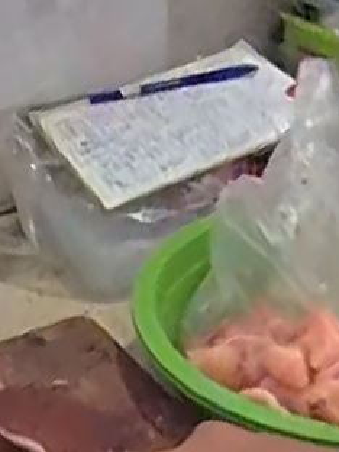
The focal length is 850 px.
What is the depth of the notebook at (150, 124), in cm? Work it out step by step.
Opposite edges: (65, 160), (293, 79)
Real span ≈ 19.6 cm
Span in the image = √((293 - 65)² + (160 - 79)²) = 242 px
Depth = focal length · real span / span in the image = 850 · 19.6 / 242 = 68.8 cm
